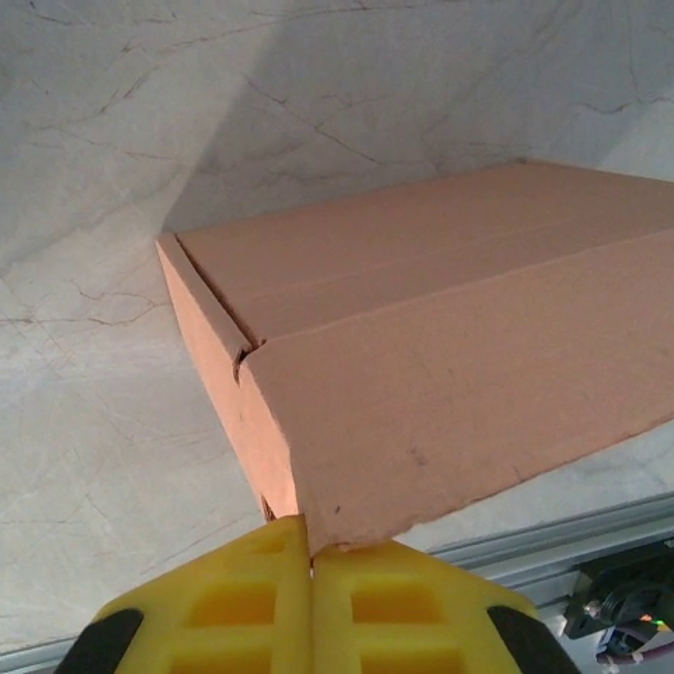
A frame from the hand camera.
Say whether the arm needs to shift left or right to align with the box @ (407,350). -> right
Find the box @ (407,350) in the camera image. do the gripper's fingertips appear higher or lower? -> In the camera image, the gripper's fingertips appear lower than the box @ (407,350).
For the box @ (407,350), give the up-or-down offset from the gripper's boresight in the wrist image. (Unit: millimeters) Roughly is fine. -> Estimate: 26 mm up.
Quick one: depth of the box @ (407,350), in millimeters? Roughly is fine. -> It's 102 mm away.
